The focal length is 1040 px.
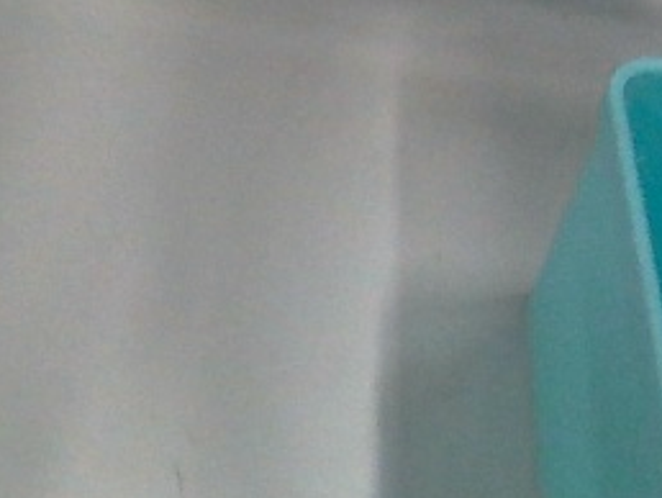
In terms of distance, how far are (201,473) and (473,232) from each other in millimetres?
127

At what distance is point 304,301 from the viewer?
0.332 metres

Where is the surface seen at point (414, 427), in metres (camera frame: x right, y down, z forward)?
(0.024, 0.053, 0.313)

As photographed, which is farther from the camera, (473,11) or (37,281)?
(473,11)

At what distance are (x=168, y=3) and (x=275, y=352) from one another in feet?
0.530

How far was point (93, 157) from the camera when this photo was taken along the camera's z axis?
35.4 cm

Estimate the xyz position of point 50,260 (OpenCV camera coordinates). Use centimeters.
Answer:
(-9.1, 0.4, 32.7)

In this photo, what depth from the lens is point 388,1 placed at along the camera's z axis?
16.63 inches

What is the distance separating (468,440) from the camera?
31.3cm

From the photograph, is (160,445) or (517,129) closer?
(160,445)

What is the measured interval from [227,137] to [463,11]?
0.122 meters

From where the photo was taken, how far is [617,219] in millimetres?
245

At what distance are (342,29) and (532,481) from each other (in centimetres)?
19.1

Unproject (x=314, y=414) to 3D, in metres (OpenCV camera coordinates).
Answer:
(-0.006, 0.049, 0.310)

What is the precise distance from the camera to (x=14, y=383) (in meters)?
0.301

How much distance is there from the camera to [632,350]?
0.748 ft

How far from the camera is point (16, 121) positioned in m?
0.358

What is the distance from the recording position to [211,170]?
357 mm

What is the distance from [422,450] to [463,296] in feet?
0.188

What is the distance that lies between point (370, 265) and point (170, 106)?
9.6 centimetres
